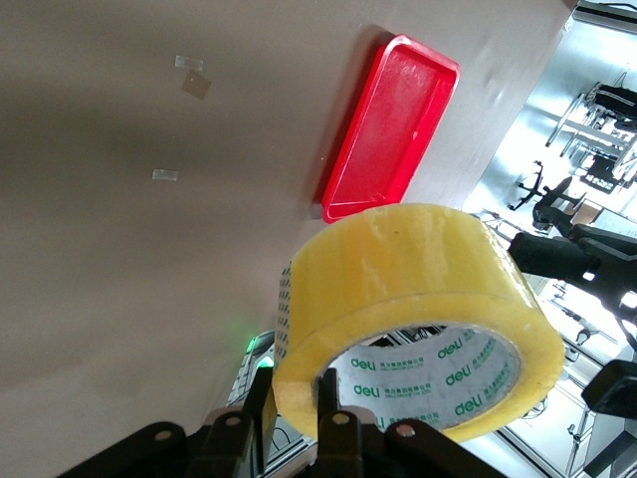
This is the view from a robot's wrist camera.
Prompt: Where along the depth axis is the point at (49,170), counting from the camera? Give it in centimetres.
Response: 38.0 centimetres.

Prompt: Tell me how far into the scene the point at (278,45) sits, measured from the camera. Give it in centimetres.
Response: 48.4 centimetres.

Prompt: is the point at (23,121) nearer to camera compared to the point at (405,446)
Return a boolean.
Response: False

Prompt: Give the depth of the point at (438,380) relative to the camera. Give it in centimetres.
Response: 18.6 centimetres.

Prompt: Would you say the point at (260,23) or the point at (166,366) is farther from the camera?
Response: The point at (166,366).

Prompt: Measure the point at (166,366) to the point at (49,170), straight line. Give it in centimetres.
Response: 42.4 centimetres.

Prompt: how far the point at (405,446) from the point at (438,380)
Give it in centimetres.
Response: 9.1 centimetres.

